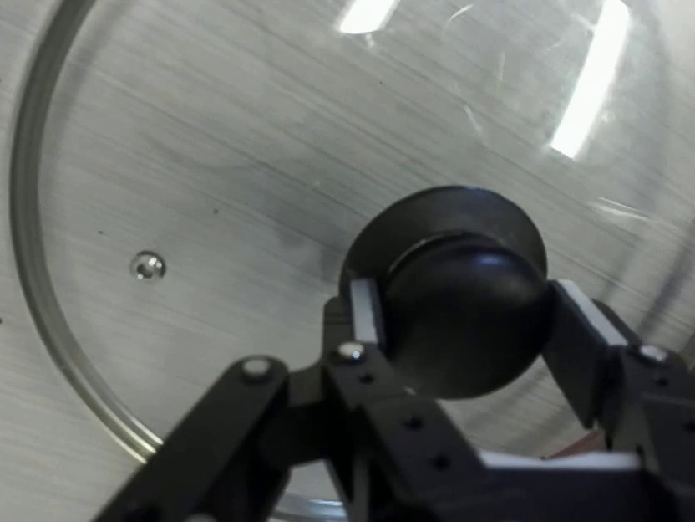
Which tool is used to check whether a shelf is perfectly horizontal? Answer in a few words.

A spirit level

Based on this photo, what's the distance between the point at (488, 172) and the lid at (279, 150) (centimeters)? No need to be exact.

The real-world distance between the point at (488, 172) and the lid at (279, 150) is approximately 7cm.

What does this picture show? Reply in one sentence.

A black robotic gripper is holding the round black knob of a clear lid with a metal rim, over a grey streaked surface.

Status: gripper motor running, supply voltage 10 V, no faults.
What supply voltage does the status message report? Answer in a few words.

10 V

Which is more close to camera, the lid at (279, 150) or the knob at (468, 335)?

Between the lid at (279, 150) and the knob at (468, 335), the one closer to the camera is the knob.

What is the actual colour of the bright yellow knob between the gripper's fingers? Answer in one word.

Black

How far off is the point at (428, 386) from whoever took this picture (centimeters)? No need to be exact.

Seen from the camera, the point at (428, 386) lies at a depth of 16cm.

What's the 3D distance the point at (427, 198) to the knob at (468, 335) (centimeters)? No need to be exact.

Going straight from the point at (427, 198) to the knob at (468, 335) covers 4cm.

